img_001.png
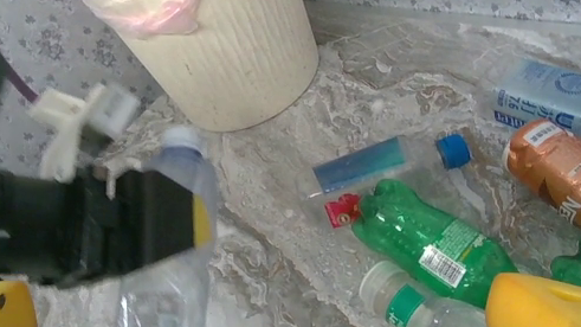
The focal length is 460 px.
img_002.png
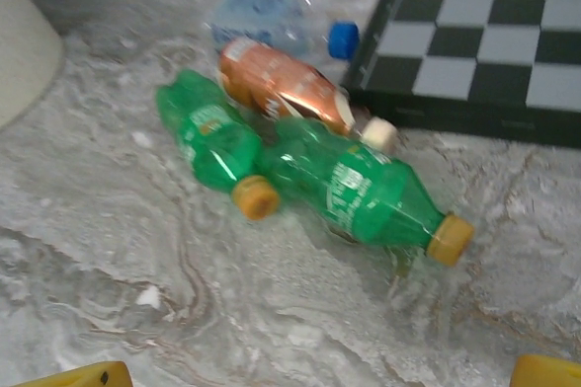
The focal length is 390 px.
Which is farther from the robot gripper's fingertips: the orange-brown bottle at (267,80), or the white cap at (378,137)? The orange-brown bottle.
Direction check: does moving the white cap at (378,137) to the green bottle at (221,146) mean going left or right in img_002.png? Left.
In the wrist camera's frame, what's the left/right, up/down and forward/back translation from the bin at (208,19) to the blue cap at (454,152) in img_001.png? Right: 23.3cm, down: 13.9cm, back: 7.5cm.
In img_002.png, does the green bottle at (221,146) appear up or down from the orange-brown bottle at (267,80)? Down.
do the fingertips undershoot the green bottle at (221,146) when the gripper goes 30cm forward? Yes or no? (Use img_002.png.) No.
